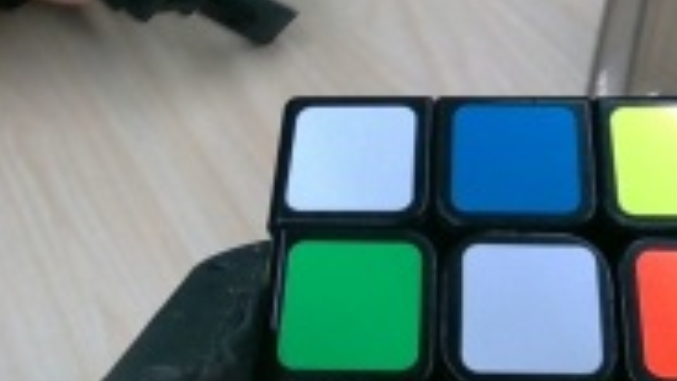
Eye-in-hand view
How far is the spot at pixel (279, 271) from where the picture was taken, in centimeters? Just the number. 9.2
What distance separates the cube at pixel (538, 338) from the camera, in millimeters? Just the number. 84
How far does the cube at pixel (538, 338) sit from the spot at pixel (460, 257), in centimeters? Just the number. 1.3
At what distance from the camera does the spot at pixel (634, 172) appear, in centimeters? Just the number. 9.3
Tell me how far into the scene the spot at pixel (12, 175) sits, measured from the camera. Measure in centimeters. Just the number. 36.5
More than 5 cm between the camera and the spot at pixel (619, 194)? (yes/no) Yes.
